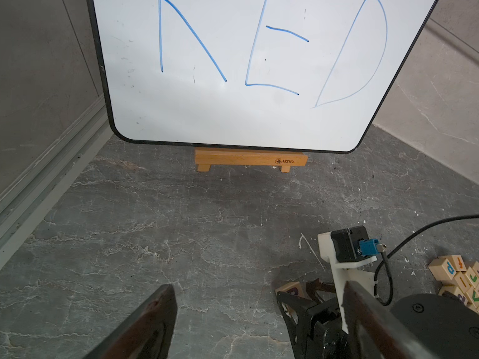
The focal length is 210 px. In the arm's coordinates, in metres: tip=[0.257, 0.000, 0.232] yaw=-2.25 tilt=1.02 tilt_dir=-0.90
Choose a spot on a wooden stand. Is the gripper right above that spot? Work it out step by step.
Wooden stand: at (249, 158)
Going straight down, the gripper lands at: (202, 300)
Offset right in the image: about 0.041 m
Offset up in the image: about 0.183 m
Image right, in the arm's axes = (cos(yaw), sin(yaw)) = (cos(-2.25), sin(-2.25)) = (-0.628, -0.778)
Image up, in the arm's axes = (-sin(yaw), cos(yaw)) = (0.778, -0.628)
Move = offset right * image right + offset up * image up = 0.041 * (-0.628, -0.778) + 0.183 * (0.778, -0.628) = (0.117, -0.147) m
Target = tip + move = (0.257, 0.000) + (0.117, -0.147) = (0.374, -0.147) m
Length of the move = sqrt(0.117^2 + (-0.147)^2) = 0.188 m
Lined up (within 0.02 m)? 0.188 >= 0.02, so no
